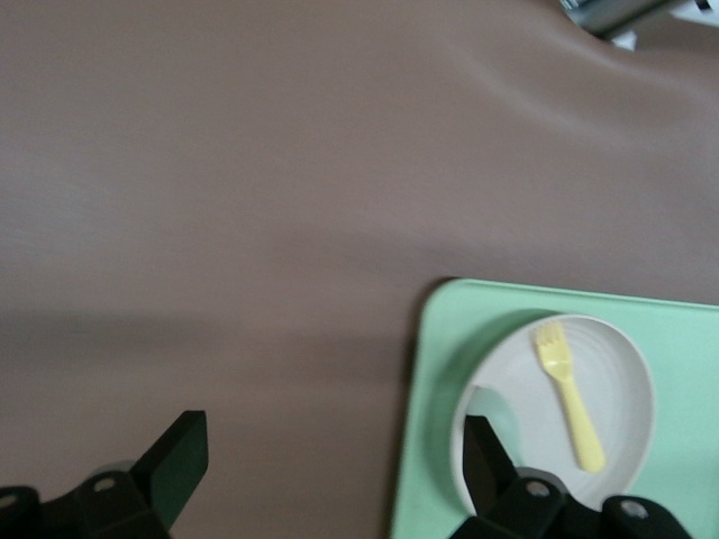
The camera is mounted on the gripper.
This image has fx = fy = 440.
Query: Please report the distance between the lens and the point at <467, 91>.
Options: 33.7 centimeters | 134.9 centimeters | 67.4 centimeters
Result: 33.7 centimeters
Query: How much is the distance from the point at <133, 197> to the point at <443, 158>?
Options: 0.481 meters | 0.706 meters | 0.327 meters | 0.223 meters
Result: 0.223 meters
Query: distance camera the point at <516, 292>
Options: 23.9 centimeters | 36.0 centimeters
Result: 36.0 centimeters
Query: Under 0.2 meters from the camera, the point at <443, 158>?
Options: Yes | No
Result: No
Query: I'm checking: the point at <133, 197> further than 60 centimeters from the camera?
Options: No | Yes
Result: No
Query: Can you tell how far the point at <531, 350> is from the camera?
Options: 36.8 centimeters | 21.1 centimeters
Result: 36.8 centimeters
